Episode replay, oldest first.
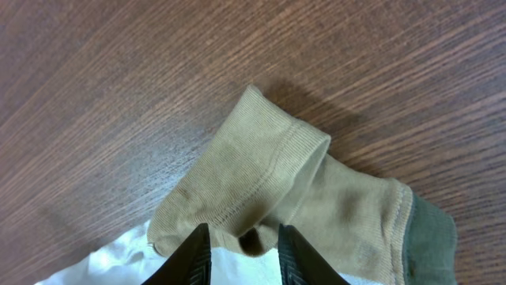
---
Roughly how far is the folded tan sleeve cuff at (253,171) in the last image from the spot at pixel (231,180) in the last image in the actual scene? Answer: My estimate is 13 millimetres.
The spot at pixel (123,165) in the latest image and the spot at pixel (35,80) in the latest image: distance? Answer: 110 millimetres
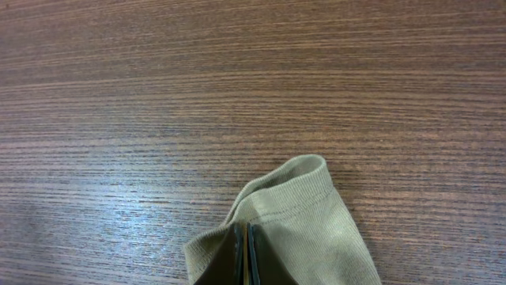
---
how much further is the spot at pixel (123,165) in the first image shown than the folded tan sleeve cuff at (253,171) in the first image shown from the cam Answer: Looks like 44 millimetres.
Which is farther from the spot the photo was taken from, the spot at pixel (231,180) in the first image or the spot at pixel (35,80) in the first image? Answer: The spot at pixel (35,80) in the first image, it's more distant.
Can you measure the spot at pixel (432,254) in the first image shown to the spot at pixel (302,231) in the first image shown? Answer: I'd say 50 millimetres.
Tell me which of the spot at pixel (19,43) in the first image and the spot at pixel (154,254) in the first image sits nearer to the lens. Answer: the spot at pixel (154,254) in the first image
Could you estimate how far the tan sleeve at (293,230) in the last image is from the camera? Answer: Estimated at 114 millimetres.
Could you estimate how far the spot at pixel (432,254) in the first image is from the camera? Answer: Depth: 98 millimetres.
